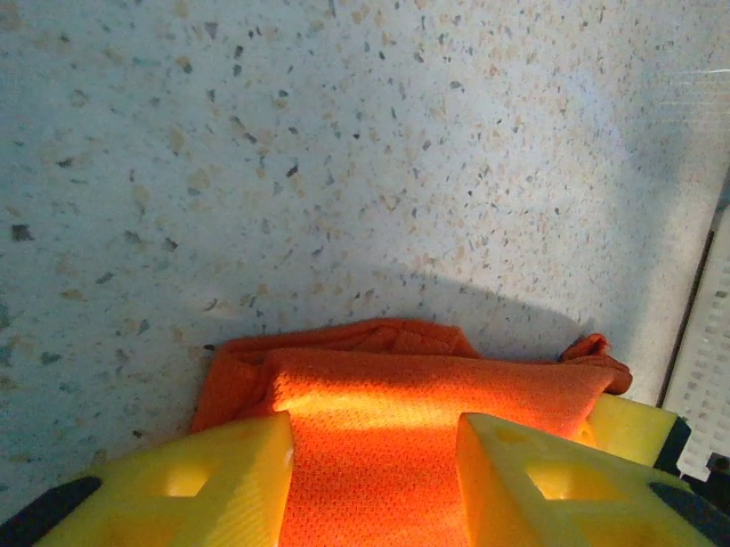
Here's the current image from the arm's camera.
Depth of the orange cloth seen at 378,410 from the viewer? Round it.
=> Approximately 4 in
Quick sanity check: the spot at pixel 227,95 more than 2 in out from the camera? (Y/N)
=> Y
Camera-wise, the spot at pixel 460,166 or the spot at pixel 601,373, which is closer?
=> The spot at pixel 460,166
